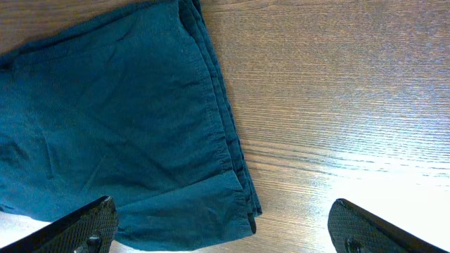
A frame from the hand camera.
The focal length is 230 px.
Prompt: How far would my fingertips travel in a straight line to get to the navy cloth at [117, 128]? Report lengths in meters. Return JSON.
Response: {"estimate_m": 0.24}

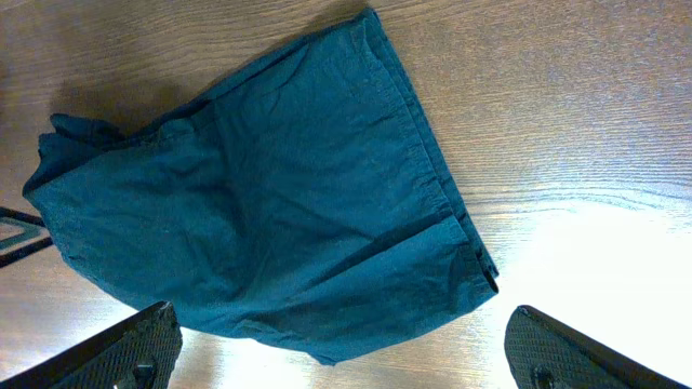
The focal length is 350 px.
Prompt: How far would my fingertips travel in a straight line to get to the navy cloth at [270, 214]? Report lengths in meters. Return JSON.
Response: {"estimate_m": 0.29}

